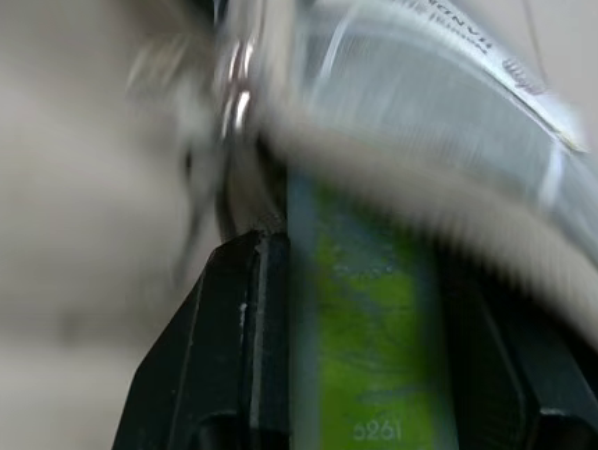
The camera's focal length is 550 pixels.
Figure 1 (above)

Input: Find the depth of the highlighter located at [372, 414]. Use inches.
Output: That's 3.2 inches.
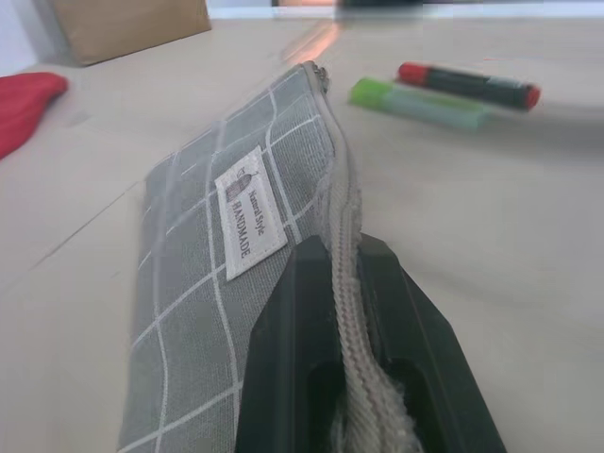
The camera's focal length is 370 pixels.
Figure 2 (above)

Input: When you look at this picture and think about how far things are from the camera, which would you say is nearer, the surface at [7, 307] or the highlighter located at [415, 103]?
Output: The surface at [7, 307] is closer to the camera.
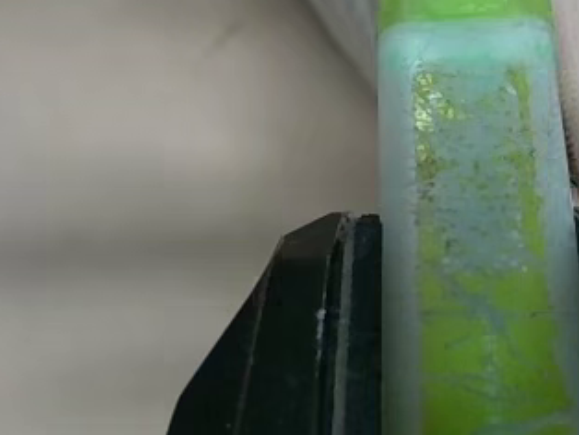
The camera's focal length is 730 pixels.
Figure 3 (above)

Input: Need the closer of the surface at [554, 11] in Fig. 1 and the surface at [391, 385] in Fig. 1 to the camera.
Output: The surface at [391, 385] in Fig. 1 is in front.
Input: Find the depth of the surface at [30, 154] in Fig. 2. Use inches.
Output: Its depth is about 13.2 inches.
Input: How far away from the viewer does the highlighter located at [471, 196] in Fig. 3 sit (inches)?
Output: About 3.3 inches from the camera.
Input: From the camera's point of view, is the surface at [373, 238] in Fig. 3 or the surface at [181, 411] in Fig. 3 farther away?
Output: The surface at [373, 238] in Fig. 3, it's more distant.
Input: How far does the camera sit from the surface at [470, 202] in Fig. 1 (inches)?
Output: It's about 3.0 inches away.
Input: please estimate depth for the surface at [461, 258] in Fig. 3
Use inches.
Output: The camera is 3.3 inches from the surface at [461, 258] in Fig. 3.
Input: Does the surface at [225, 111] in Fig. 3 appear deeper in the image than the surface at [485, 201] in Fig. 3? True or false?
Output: true
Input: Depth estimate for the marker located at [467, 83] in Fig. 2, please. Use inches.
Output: Depth: 12.3 inches.
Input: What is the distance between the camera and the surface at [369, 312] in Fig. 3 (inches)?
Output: Estimated at 3.1 inches.
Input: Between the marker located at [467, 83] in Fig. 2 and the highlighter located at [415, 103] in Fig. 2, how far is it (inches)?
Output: I'd say 2.3 inches.
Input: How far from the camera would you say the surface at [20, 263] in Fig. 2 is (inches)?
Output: About 8.6 inches.
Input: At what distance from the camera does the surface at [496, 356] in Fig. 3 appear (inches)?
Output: Depth: 3.1 inches.
